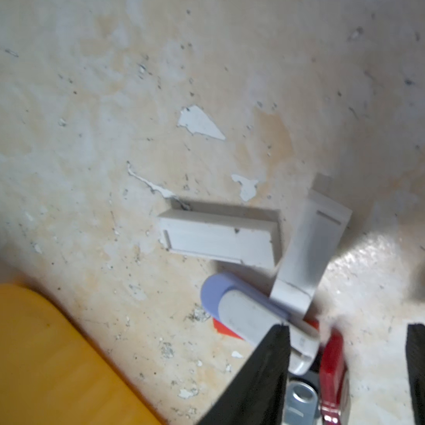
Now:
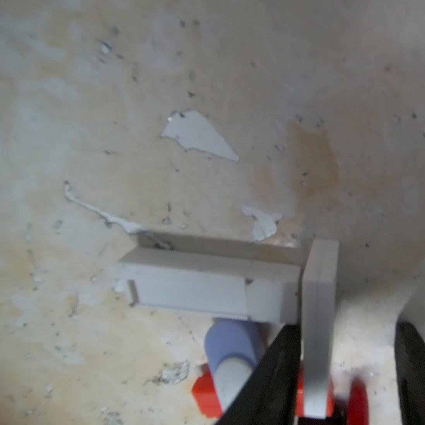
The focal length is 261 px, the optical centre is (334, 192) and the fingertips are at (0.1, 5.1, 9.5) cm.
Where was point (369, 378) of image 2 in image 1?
[344, 327]
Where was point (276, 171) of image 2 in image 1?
[250, 146]
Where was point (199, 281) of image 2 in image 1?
[206, 231]
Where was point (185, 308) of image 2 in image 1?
[200, 253]
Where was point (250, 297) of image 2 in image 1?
[240, 244]
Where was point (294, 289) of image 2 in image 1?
[271, 238]
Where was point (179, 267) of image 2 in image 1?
[193, 220]
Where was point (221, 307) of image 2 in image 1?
[222, 253]
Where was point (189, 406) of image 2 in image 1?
[214, 342]
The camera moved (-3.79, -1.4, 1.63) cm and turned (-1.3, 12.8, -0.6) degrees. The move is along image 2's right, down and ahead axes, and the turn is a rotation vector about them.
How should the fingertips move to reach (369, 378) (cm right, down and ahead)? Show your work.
Match in image 1: (344, 327)
Lens distortion: small
Without the rotation = (344, 327) rotated by (1.3, -12.8, 0.6) degrees = (284, 322)
Shift in x = 284 - 369 = -85 px
Pixels from centre = 284 - 334 = -50 px
Depth = (focal length · move right - pixels from centre · move ahead) / shift = (261 · (-3.79) - (-50) · 1.63) / (-85) = (-989.19 - (-81.5)) / (-85) = -907.69 / (-85) = 10.7 cm
Right of the camera ≈ 1.4 cm
Down from the camera ≈ 7.1 cm
From the fingertips = (right, down, depth) - fingertips = (1.4, 7.1, 10.7) - (0.1, 5.1, 9.5) = (1.3, 2.0, 1.2) cm
If I closed now, would that point be between the fingertips? no
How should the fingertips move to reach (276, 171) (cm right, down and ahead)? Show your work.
Match in image 1: (250, 146)
Lens distortion: small
Without the rotation = (250, 146) rotated by (1.3, -12.8, 0.6) degrees = (179, 133)
Shift in x = 179 - 276 = -97 px
Pixels from centre = 179 - 334 = -155 px
Depth = (focal length · move right - pixels from centre · move ahead) / shift = (261 · (-3.79) - (-155) · 1.63) / (-97) = (-989.19 - (-252.65)) / (-97) = -736.54 / (-97) = 7.6 cm
Right of the camera = (x - centre x) · depth / focal length = (276 - 334) · 7.6 / 261 = -1.7 cm
Down from the camera = (y - centre y) · depth / focal length = (171 - 192) · 7.6 / 261 = -0.6 cm
From the fingertips = (right, down, depth) - fingertips = (-1.7, -0.6, 7.6) - (0.1, 5.1, 9.5) = (-1.8, -5.7, -1.9) cm
If I closed now, would that point be between the fingertips? no
